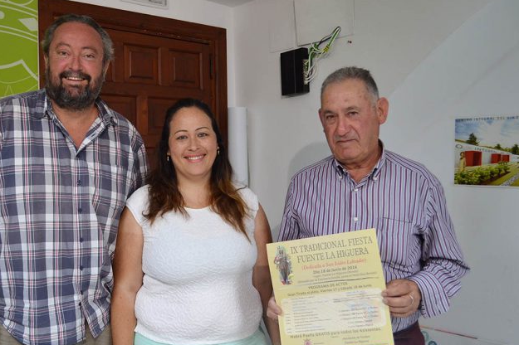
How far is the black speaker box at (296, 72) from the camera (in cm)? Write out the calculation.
Edge pixels: (293, 49), (295, 96)
Actual size: about 27.0 cm
Apparent size = sqrt((295 - 293)^2 + (96 - 49)^2) = 47 px
Focal length: about 520 px
Distance = focal length * actual size / apparent size = 520 * 27.0 / 47 = 298.7 cm
